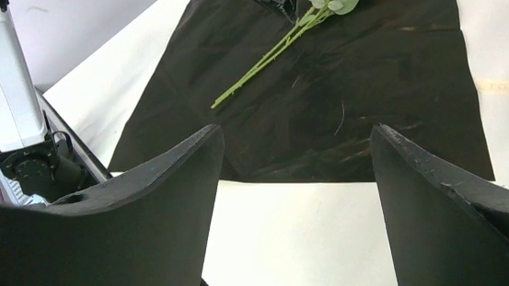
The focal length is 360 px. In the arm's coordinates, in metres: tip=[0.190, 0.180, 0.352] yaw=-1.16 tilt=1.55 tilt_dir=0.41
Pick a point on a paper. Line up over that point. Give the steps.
Paper: at (368, 80)
Spot straight below the gripper: (364, 283)
Gap right in the image ≈ 0.040 m
Gap up in the image ≈ 0.282 m
Image right, in the arm's axes = (cos(yaw), sin(yaw)) = (cos(-1.16), sin(-1.16)) = (0.399, -0.917)
Image up, in the arm's axes = (-sin(yaw), cos(yaw)) = (0.917, 0.399)
Move = gap right * image right + gap up * image up = 0.040 * (0.399, -0.917) + 0.282 * (0.917, 0.399) = (0.275, 0.076) m
Target = tip + move = (0.190, 0.180) + (0.275, 0.076) = (0.465, 0.256) m
Length of the move = sqrt(0.275^2 + 0.076^2) = 0.285 m
Already lined up (within 0.02 m)? 0.285 >= 0.02, so no
